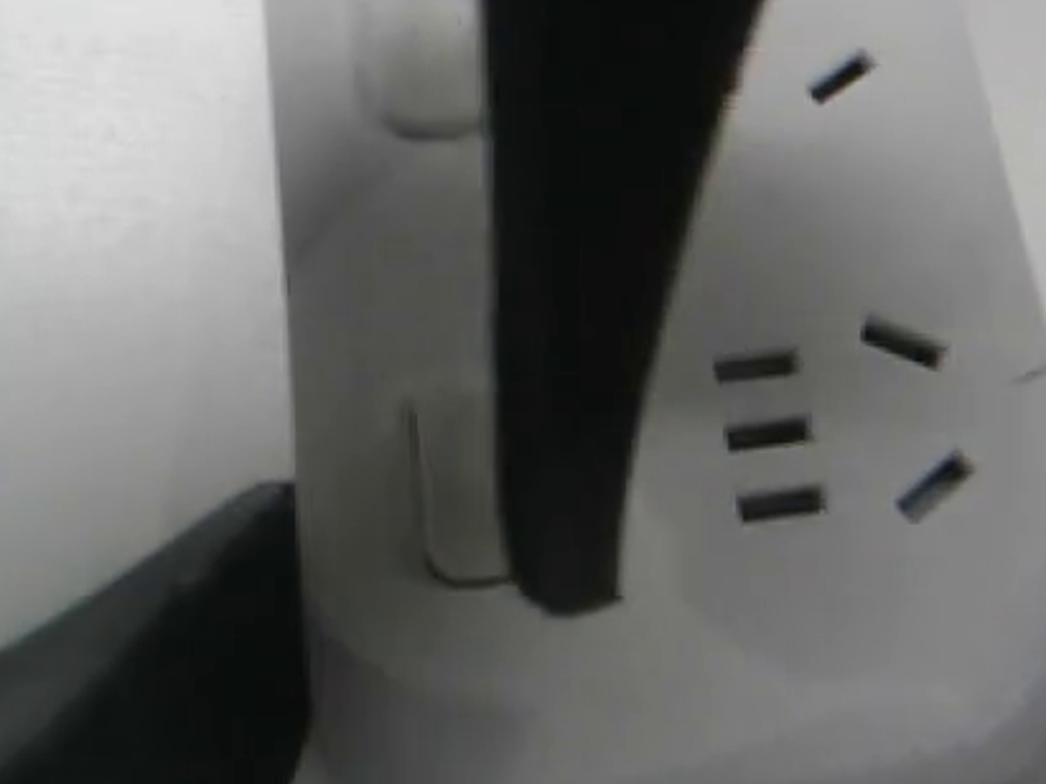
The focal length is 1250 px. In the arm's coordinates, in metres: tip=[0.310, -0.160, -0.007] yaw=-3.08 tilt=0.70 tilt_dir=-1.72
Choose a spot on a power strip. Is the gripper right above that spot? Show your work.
Power strip: pixel (907, 607)
Spot straight below the gripper: (715, 628)
Gap right in the image ≈ 0.012 m
Gap up in the image ≈ 0.000 m
Image right, in the arm's axes = (cos(yaw), sin(yaw)) = (cos(-3.08), sin(-3.08)) = (-0.998, -0.062)
Image up, in the arm's axes = (-sin(yaw), cos(yaw)) = (0.062, -0.998)
Move = gap right * image right + gap up * image up = 0.012 * (-0.998, -0.062) + 0.000 * (0.062, -0.998) = (-0.012, -0.001) m
New position = tip + move = (0.310, -0.160) + (-0.012, -0.001) = (0.298, -0.161) m
Distance to move = sqrt((-0.012)^2 + (-0.001)^2) = 0.012 m
Lined up (within 0.02 m)? 0.012 < 0.02, so yes
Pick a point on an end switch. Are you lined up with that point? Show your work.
End switch: pixel (444, 492)
Spot straight below the gripper: (715, 628)
Gap right in the image ≈ -0.026 m
Gap up in the image ≈ 0.010 m
Image right, in the arm's axes = (cos(yaw), sin(yaw)) = (cos(-3.08), sin(-3.08)) = (-0.998, -0.062)
Image up, in the arm's axes = (-sin(yaw), cos(yaw)) = (0.062, -0.998)
Move = gap right * image right + gap up * image up = -0.026 * (-0.998, -0.062) + 0.010 * (0.062, -0.998) = (0.027, -0.008) m
New position = tip + move = (0.310, -0.160) + (0.027, -0.008) = (0.337, -0.168) m
Distance to move = sqrt(0.027^2 + (-0.008)^2) = 0.028 m
Lined up (within 0.02 m)? 0.028 >= 0.02, so no
